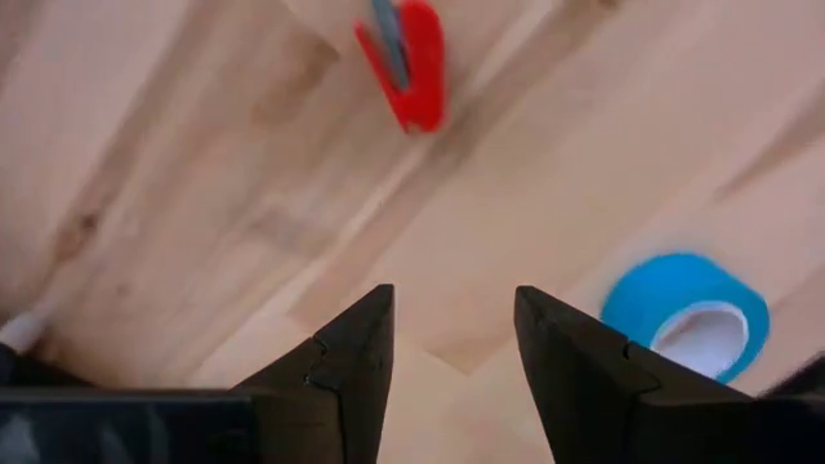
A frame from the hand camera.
Suppose the image were accidentally flipped horizontally. Would the small red staple remover located at (406, 61) then show up to the right or left of the blue tape roll located at (685, 313)? Return JSON.
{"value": "right"}
If a visual-servo error is the small red staple remover located at (406, 61)'s pixel position minus the blue tape roll located at (685, 313)'s, does the x part of that error point left or right? Return JSON.
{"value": "left"}
